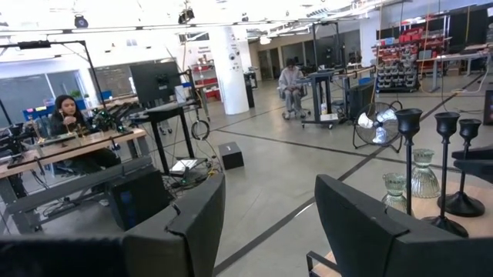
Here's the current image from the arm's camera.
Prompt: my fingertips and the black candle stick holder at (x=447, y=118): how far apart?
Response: 14.9in

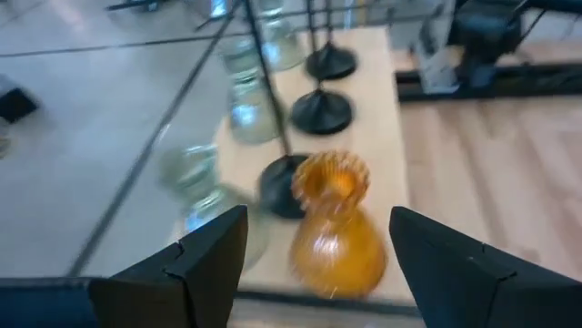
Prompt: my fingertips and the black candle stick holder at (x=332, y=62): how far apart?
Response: 11.7in

